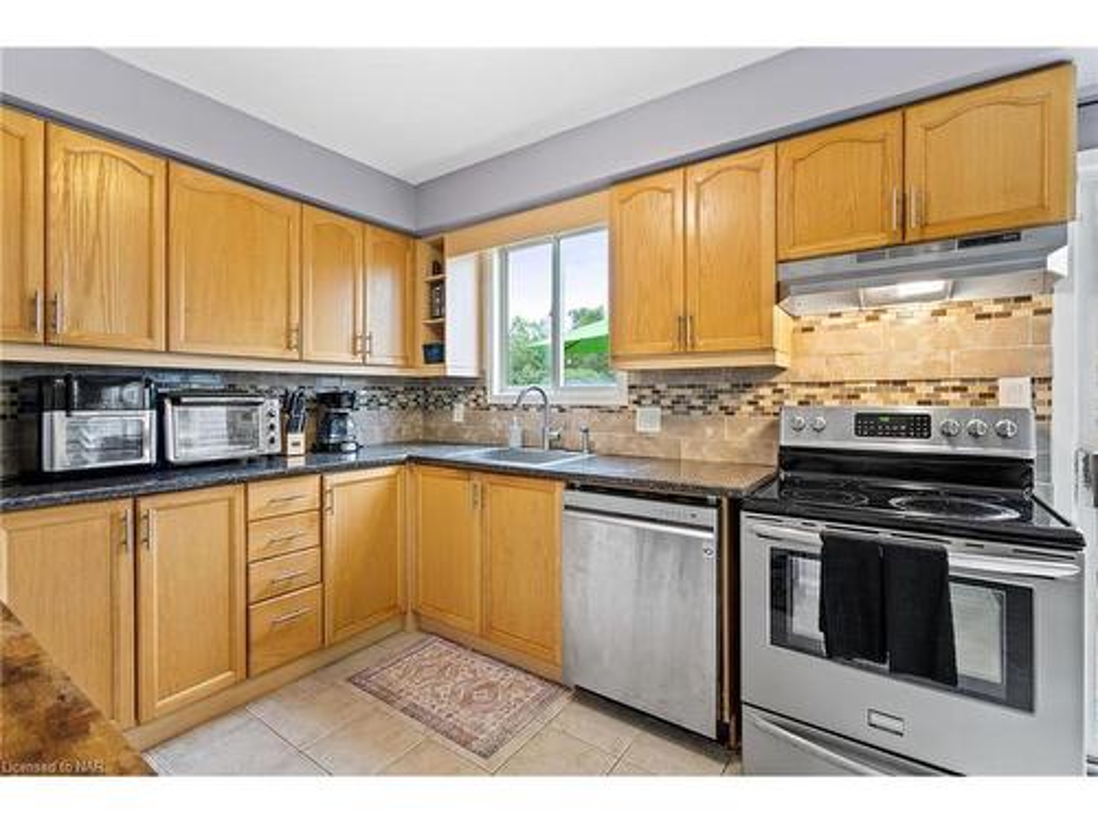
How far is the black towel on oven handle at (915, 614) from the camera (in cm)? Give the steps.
Opposite edges: (914, 545), (924, 680)
Real size ≈ 35.7 cm
Apparent size = sqrt((924 - 914)^2 + (680 - 545)^2) = 135 px
Focal length ≈ 510 px
Depth = focal length * real size / apparent size = 510 * 35.7 / 135 = 134.9 cm
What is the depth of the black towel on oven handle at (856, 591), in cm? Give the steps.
Opposite edges: (853, 536), (852, 660)
Real size ≈ 34.2 cm
Apparent size = sqrt((853 - 852)^2 + (660 - 536)^2) = 124 px
Depth = focal length * real size / apparent size = 510 * 34.2 / 124 = 140.7 cm
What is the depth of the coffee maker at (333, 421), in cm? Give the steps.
Opposite edges: (336, 389), (336, 452)
Real size ≈ 33.9 cm
Apparent size = 452 - 389 = 63 px
Depth = focal length * real size / apparent size = 510 * 33.9 / 63 = 274.4 cm
